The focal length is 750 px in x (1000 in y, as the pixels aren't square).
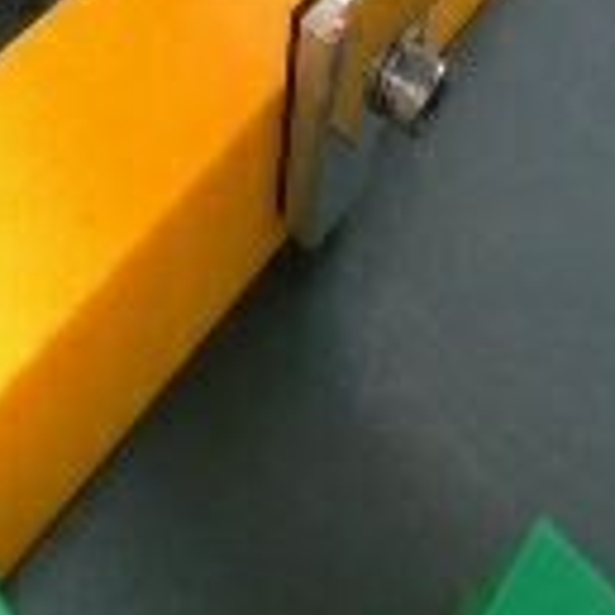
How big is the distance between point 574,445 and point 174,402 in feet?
0.240

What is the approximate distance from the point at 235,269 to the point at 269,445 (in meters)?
0.025

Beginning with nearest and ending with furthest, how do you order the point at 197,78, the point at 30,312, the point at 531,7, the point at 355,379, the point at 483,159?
1. the point at 30,312
2. the point at 197,78
3. the point at 355,379
4. the point at 483,159
5. the point at 531,7

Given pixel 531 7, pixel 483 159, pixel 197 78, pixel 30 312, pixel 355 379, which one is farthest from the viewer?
pixel 531 7

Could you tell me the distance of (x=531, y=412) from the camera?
14.6 centimetres

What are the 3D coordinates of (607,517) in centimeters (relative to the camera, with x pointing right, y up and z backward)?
(5.2, -2.7, -14.0)

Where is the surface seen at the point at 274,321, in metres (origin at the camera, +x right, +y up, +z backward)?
(-0.007, -0.002, -0.145)

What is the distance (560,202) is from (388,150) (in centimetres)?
3.7

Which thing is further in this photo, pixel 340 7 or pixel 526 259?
pixel 526 259

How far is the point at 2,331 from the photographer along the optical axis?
93mm

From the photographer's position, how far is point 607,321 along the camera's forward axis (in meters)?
0.156

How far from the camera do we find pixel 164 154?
0.109 m

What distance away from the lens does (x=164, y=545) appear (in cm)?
12.5

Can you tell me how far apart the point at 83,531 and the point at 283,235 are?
0.186 ft

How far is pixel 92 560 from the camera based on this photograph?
122 millimetres

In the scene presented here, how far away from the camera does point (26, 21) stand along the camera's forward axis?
0.166 metres

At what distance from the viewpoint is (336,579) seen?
12.8 cm

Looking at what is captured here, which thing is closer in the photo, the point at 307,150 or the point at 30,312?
the point at 30,312

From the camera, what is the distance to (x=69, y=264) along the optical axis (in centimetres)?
9.9

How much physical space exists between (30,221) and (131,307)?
18 mm

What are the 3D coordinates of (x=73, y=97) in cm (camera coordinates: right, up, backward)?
(-3.6, 2.5, -11.1)

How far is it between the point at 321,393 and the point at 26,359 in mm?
62
